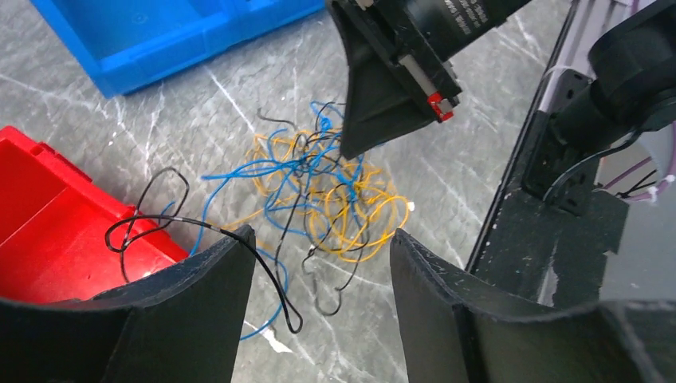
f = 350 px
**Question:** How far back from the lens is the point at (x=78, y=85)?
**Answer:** About 14.3in

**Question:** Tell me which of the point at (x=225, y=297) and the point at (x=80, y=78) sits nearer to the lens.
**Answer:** The point at (x=225, y=297)

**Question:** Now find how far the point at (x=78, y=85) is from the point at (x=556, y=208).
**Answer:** About 20.6in

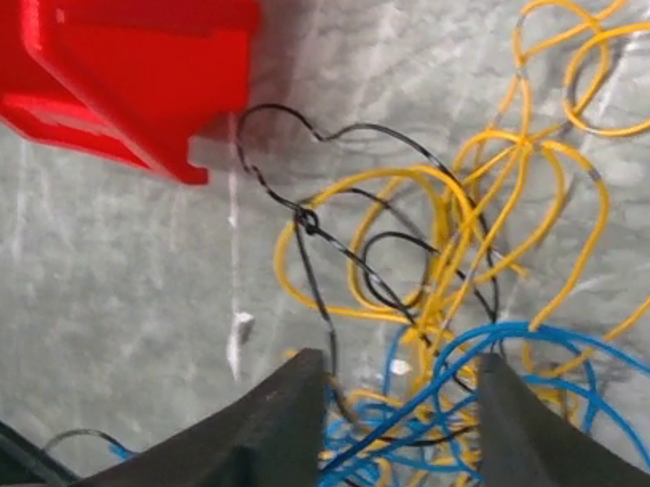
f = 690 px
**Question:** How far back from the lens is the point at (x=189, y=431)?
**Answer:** About 3.9in

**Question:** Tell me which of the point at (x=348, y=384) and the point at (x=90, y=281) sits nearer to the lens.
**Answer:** The point at (x=348, y=384)

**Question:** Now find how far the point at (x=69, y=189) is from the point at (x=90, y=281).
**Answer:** About 1.9in

